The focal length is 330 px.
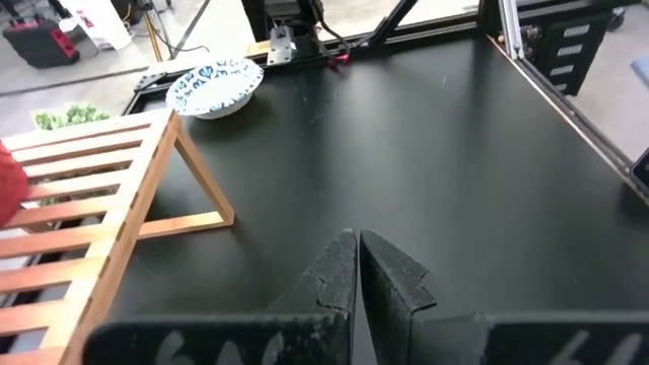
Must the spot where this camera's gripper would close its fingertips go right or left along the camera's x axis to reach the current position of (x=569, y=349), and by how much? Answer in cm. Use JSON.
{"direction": "right", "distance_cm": 1.7}

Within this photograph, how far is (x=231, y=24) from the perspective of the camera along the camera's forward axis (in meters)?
3.075

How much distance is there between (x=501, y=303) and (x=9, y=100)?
4.067 m

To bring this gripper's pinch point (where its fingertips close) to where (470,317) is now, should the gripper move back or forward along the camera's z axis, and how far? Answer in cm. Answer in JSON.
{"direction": "back", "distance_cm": 7.0}

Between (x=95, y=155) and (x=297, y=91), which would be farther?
(x=297, y=91)

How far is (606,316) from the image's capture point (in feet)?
0.116

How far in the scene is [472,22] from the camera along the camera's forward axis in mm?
653

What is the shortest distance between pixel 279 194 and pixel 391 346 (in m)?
0.388

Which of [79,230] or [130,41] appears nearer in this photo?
[79,230]

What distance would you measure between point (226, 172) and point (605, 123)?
6.036 feet

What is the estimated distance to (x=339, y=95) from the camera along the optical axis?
58.1cm

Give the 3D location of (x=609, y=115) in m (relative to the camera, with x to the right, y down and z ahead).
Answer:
(1.375, -0.346, 1.581)

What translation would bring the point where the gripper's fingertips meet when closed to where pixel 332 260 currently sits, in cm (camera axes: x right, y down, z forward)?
(-0.9, -0.1, -2.9)

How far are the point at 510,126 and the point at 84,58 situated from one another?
13.551 feet

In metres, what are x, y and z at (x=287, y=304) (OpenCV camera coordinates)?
(-0.007, 0.022, 0.060)

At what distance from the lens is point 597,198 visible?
0.363m

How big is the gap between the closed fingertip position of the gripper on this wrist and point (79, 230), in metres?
0.215

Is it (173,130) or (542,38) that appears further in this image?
(542,38)

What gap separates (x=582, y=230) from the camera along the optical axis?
0.341 metres

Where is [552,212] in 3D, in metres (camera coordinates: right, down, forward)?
(0.250, 0.029, 0.362)

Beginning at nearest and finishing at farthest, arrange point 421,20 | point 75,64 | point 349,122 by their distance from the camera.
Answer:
1. point 349,122
2. point 421,20
3. point 75,64

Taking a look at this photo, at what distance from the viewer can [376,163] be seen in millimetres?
455

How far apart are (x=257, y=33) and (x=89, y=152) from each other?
33.61 inches

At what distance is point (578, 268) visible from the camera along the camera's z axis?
317mm

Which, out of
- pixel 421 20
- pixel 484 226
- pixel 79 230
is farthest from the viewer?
pixel 421 20

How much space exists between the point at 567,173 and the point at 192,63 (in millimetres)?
750

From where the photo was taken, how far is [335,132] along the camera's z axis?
1.693 feet
